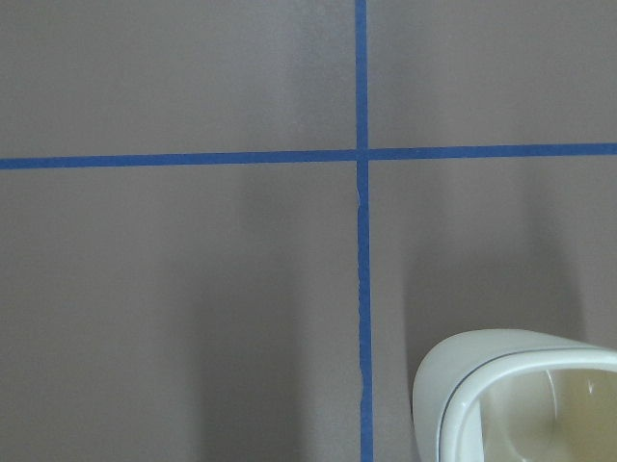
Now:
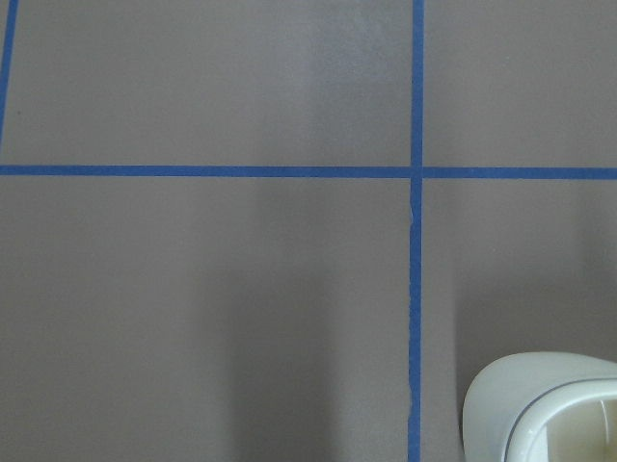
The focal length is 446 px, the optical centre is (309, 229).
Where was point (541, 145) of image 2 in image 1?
[485, 125]
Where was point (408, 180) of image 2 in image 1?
[354, 163]
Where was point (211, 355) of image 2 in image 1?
[159, 348]
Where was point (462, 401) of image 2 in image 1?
[412, 384]
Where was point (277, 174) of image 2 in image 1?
[221, 160]
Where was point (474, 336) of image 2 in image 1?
[423, 317]
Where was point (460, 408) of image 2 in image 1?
[411, 390]
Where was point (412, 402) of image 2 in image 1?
[363, 386]
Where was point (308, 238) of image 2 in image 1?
[255, 224]
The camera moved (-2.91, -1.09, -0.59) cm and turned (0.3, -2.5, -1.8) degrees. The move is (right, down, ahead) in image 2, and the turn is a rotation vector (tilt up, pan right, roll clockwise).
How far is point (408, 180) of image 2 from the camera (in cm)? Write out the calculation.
In image 1: (354, 163)
Lens distortion: small
Without the rotation = (354, 163) rotated by (-0.3, 2.5, 1.8) degrees = (376, 167)
Shift in x = 376 - 408 = -32 px
Pixels from centre = 376 - 309 = 67 px
Depth = (focal length * move right - pixels from centre * move ahead) / shift = (446 * (-2.91) - 67 * (-0.59)) / (-32) = (-1297.86 - (-39.53)) / (-32) = -1258.33 / (-32) = 39.3 cm
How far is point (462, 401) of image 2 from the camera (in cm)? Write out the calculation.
In image 1: (412, 384)
Lens distortion: small
Without the rotation = (412, 384) rotated by (-0.3, 2.5, 1.8) degrees = (428, 392)
Shift in x = 428 - 462 = -34 px
Pixels from centre = 428 - 309 = 119 px
Depth = (focal length * move right - pixels from centre * move ahead) / shift = (446 * (-2.91) - 119 * (-0.59)) / (-34) = (-1297.86 - (-70.21)) / (-34) = -1227.65 / (-34) = 36.1 cm
